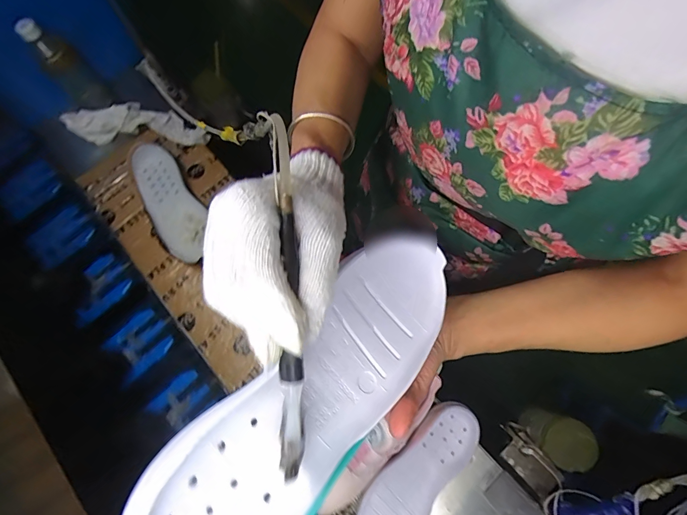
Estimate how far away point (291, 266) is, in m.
0.22
